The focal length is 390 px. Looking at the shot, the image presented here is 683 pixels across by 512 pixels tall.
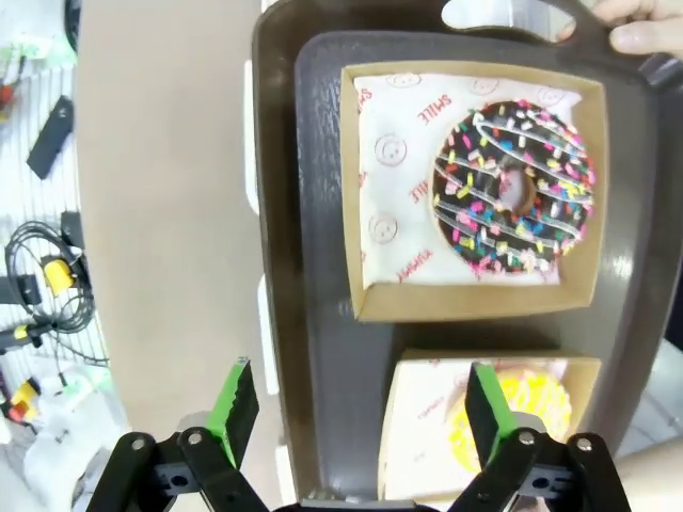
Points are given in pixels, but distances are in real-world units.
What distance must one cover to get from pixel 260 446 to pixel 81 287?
1.405ft

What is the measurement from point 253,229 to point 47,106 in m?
0.502

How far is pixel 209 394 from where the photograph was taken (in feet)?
1.663

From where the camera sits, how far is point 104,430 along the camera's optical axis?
2.092ft

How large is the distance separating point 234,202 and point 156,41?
0.736ft

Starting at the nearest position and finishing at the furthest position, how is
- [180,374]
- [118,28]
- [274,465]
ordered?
1. [118,28]
2. [180,374]
3. [274,465]

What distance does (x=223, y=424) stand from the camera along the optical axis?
11.0 cm

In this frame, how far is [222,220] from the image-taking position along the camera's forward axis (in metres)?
0.433

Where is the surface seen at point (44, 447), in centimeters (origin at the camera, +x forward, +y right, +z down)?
(48.7, -53.6, 32.7)

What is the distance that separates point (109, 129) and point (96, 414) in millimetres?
562

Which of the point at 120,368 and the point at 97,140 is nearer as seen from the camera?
the point at 97,140

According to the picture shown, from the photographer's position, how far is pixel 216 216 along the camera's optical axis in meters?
0.432

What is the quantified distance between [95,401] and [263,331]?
19.13 inches

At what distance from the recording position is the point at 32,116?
1.689 ft

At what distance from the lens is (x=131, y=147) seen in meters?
0.406

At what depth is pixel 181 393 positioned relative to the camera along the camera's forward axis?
0.508m

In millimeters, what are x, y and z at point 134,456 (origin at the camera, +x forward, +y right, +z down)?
(91, -60, 55)

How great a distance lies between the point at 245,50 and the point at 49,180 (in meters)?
0.476

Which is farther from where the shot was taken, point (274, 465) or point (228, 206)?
point (274, 465)

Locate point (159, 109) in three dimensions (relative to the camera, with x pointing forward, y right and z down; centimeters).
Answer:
(39.3, -21.4, -18.2)

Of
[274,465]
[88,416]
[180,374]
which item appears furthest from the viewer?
[88,416]

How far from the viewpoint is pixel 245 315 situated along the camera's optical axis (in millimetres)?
469

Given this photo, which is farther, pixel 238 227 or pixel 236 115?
pixel 238 227
